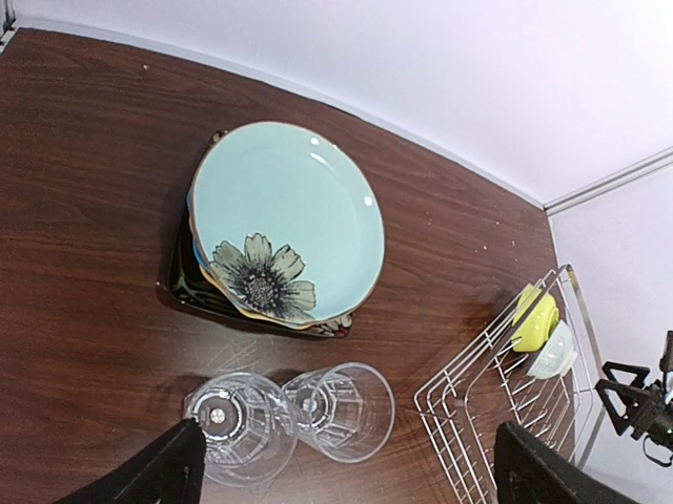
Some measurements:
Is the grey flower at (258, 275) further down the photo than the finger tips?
No

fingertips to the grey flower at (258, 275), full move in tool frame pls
7.7 cm to the left / 4.4 cm down / 19.8 cm forward

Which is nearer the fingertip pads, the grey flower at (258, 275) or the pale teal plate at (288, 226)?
The grey flower

